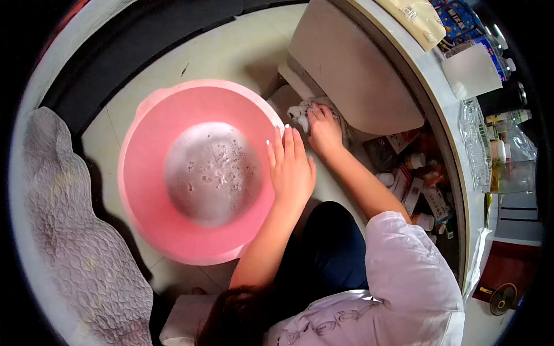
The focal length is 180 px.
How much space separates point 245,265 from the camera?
0.925ft

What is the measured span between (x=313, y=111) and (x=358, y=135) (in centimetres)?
12.2

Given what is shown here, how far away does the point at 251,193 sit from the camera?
512mm

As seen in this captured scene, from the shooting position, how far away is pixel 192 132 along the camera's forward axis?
0.466m

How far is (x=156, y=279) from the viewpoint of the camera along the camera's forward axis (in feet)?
1.503

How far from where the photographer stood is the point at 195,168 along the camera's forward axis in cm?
47.1

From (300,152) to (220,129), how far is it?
29.5 centimetres

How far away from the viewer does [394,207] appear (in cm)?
28.4

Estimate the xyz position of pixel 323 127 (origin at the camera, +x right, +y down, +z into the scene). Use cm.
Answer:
(9.6, -11.4, 35.7)

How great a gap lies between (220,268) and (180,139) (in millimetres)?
433

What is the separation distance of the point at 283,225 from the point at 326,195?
0.984 ft

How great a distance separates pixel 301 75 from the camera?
1.288 ft

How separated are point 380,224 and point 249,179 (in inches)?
14.47

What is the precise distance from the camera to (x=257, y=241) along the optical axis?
0.957ft

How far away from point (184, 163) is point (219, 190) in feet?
0.434

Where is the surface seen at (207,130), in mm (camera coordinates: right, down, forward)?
(-209, -147, 478)

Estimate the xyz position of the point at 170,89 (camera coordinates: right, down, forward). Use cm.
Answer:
(-22.9, -19.3, 28.7)

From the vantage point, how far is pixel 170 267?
1.542 feet
